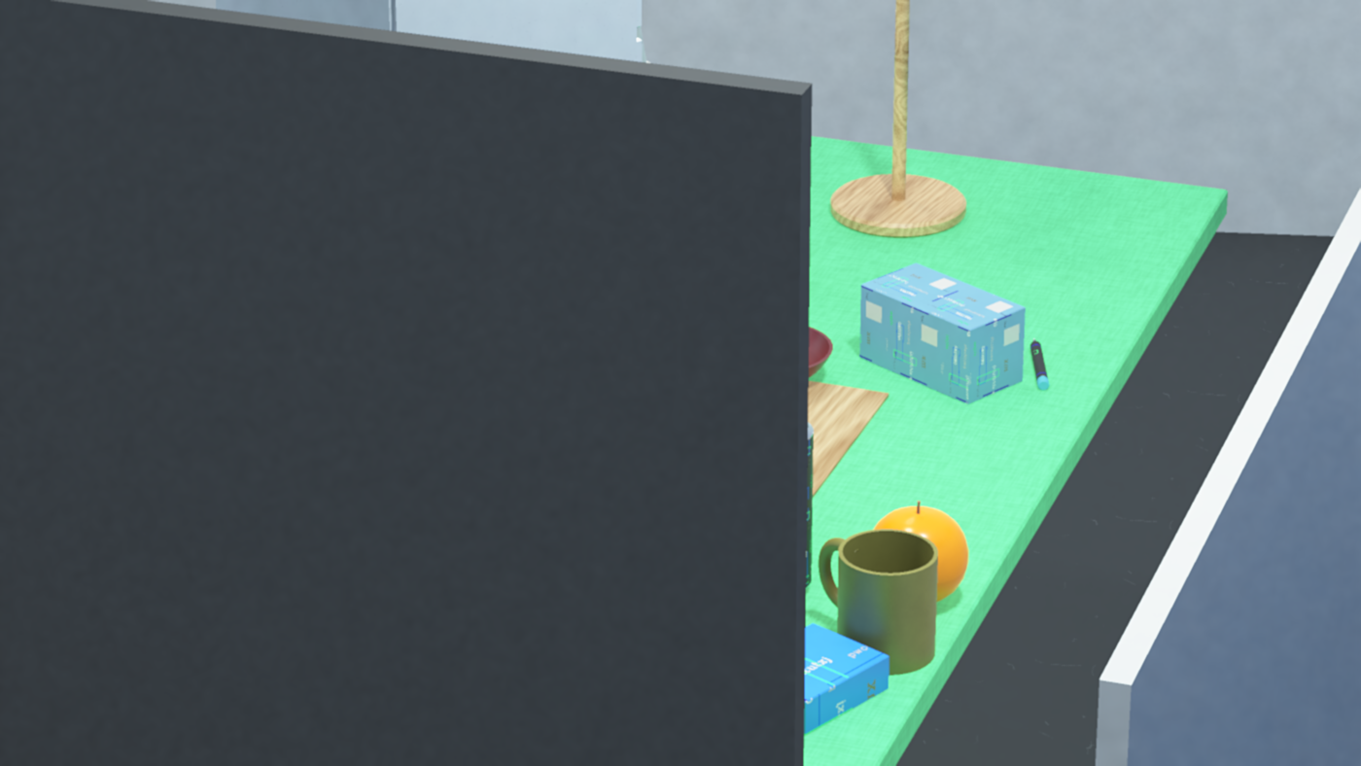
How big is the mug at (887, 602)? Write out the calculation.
Physical size: about 7.7 cm
Edge pixels: (831, 602), (936, 602)
Apparent size = 936 - 831 = 105 px
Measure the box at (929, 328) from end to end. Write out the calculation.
Physical size: about 14.9 cm
Edge pixels: (860, 300), (1023, 367)
Apparent size = sqrt((1023 - 860)^2 + (367 - 300)^2) = 176 px
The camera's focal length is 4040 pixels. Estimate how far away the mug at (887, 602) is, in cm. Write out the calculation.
Depth = focal length * physical size / apparent size = 4040 * 7.7 / 105 = 296.3 cm
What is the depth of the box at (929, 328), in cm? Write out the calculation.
Depth = focal length * physical size / apparent size = 4040 * 14.9 / 176 = 342.0 cm
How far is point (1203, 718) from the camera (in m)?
2.751
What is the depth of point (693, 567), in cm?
254.1
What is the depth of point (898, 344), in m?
3.388
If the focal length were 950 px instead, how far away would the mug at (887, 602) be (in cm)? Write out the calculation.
Depth = focal length * physical size / apparent size = 950 * 7.7 / 105 = 69.7 cm
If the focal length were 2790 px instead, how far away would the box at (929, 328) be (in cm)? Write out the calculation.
Depth = focal length * physical size / apparent size = 2790 * 14.9 / 176 = 236.2 cm
